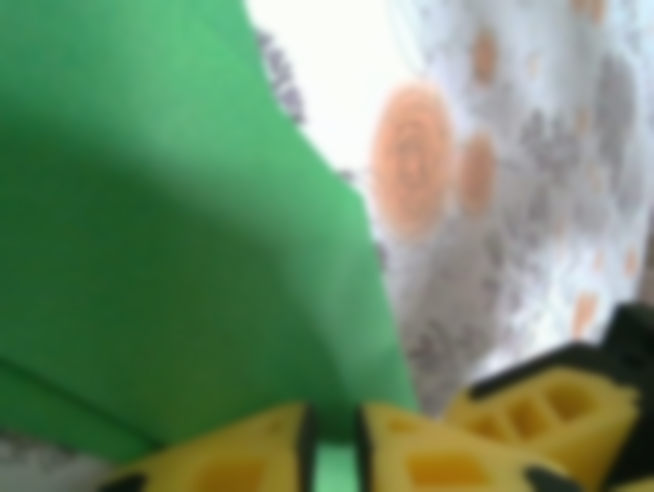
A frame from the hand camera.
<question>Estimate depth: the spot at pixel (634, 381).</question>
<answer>11.5 cm</answer>
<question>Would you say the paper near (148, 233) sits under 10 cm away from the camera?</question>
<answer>yep</answer>
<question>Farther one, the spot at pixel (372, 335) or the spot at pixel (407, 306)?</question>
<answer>the spot at pixel (407, 306)</answer>
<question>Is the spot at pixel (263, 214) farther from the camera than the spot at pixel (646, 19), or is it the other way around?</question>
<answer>the spot at pixel (646, 19)</answer>
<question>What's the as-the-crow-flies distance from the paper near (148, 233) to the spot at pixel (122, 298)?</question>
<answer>0.9 cm</answer>
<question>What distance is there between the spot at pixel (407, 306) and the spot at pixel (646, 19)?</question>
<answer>39.6 cm</answer>
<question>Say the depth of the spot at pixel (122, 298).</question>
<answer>6.1 cm</answer>
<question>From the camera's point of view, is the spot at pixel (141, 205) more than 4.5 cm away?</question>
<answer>yep</answer>
